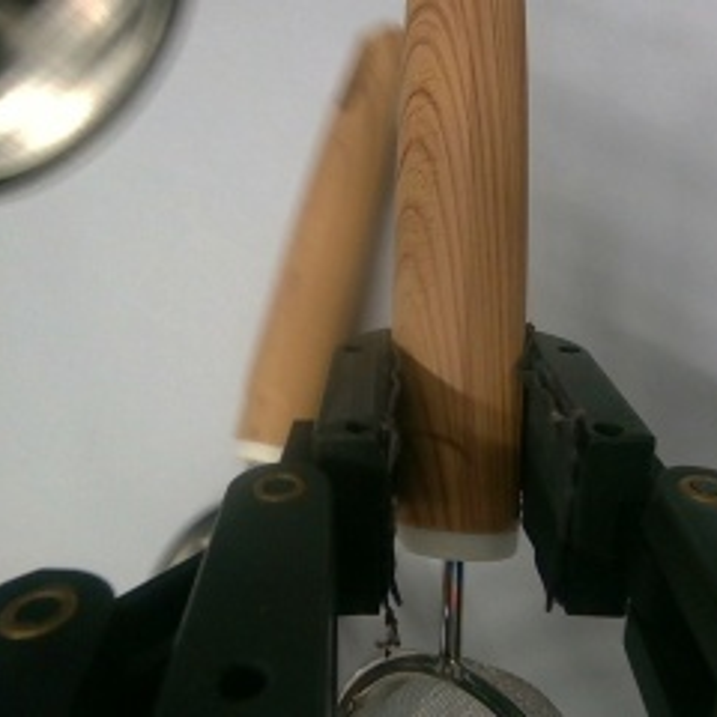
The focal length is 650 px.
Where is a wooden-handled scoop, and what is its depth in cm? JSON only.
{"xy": [458, 300], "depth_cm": 9.5}
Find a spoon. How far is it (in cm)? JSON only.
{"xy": [7, 73], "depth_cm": 23.3}
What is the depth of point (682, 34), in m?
0.166
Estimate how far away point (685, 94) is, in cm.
16.1
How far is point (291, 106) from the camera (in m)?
0.196
